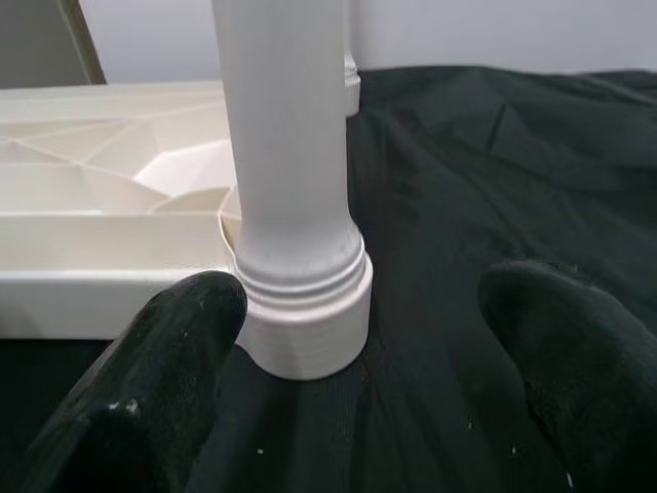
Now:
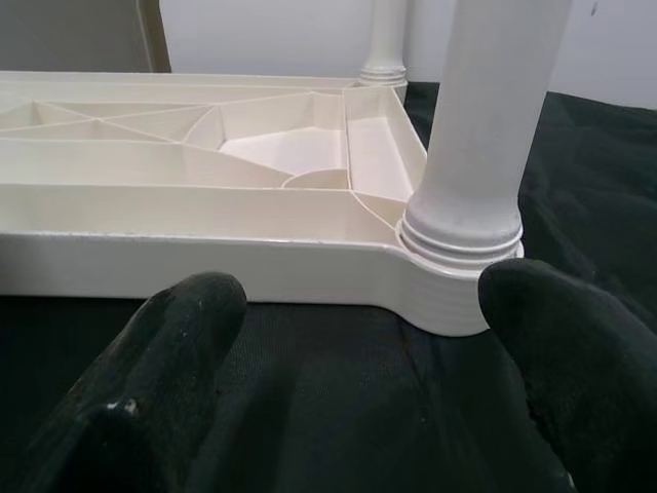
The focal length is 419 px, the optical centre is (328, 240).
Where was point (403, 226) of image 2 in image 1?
moved
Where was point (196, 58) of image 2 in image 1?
[128, 62]
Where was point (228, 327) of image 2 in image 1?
on the gripper
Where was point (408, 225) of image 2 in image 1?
moved
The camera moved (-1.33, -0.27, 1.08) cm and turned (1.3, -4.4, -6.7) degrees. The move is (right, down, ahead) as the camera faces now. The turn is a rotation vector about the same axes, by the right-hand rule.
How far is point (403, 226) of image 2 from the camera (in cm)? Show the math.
In image 1: it moved, so can't triangulate
Depth by eye ≈ 16.4 cm
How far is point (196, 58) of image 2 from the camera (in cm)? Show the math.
In image 1: (128, 62)
Lens distortion: small
Corrected for the turn = (128, 62) rotated by (-1.3, 4.4, 6.7) degrees = (188, 59)
Parallax in x = 188 - 196 = -8 px, too small to triangulate
Depth by eye ≈ 51.6 cm
